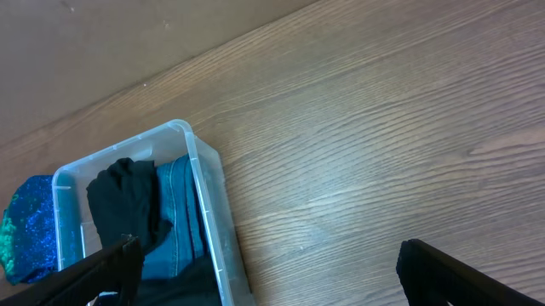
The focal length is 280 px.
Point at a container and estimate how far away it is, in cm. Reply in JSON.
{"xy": [163, 144], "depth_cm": 47.0}
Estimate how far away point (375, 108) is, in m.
0.485
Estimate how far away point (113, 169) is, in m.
0.462
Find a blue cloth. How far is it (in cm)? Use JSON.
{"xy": [182, 247], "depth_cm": 45.7}
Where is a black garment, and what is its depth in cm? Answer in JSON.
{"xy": [123, 188], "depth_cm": 45.1}
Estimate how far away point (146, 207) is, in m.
0.452
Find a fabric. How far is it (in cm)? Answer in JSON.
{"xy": [27, 230], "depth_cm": 56.6}
